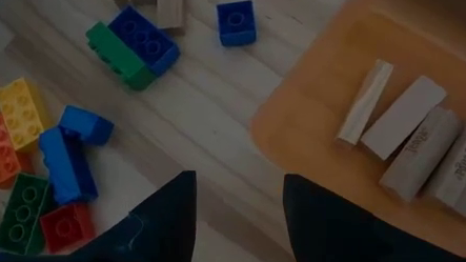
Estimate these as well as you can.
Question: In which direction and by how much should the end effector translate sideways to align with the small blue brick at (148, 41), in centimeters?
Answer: left 7 centimeters

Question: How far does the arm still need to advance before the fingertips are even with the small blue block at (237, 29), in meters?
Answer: 0.21 meters

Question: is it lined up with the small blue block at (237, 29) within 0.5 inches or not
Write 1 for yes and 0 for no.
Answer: 0

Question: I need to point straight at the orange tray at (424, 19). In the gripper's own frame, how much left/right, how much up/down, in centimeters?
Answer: right 17 centimeters and up 4 centimeters

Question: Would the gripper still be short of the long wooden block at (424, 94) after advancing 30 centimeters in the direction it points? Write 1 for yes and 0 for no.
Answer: 0

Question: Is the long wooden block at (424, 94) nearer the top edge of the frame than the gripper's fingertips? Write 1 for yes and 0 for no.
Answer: 1

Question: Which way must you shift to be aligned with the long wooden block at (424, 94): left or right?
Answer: right

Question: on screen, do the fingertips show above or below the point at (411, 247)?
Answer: above

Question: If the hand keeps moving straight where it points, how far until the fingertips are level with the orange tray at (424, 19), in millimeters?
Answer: 206 millimeters

